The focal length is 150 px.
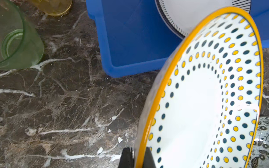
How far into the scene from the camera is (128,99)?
287 mm

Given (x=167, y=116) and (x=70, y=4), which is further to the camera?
(x=70, y=4)

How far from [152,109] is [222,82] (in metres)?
0.15

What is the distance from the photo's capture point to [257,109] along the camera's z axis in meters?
0.19

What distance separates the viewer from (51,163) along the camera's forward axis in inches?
10.20

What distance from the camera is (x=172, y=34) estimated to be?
303mm

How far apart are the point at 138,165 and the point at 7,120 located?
0.27 metres

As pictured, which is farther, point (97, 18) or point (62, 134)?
point (62, 134)

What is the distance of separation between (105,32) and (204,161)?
0.634 ft

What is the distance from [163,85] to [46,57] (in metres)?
0.25

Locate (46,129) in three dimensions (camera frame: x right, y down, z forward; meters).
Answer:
(-0.149, 0.071, 0.259)

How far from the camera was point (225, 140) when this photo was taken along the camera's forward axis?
0.648 feet

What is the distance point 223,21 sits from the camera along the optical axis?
0.390 feet

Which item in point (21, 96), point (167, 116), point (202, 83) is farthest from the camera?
point (21, 96)

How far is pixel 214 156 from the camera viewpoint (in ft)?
0.64

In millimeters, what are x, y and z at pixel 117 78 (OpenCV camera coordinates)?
(-32, -10, 284)

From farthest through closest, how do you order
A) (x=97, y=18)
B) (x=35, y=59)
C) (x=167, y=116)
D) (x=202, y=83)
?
(x=35, y=59) > (x=97, y=18) > (x=202, y=83) > (x=167, y=116)

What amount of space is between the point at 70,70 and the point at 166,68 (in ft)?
0.75

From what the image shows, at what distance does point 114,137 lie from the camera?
280 millimetres

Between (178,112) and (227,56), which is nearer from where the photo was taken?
(178,112)

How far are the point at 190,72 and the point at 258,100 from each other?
0.380ft

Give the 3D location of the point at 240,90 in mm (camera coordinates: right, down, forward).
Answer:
(134, 7, 187)

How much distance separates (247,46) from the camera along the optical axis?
155mm
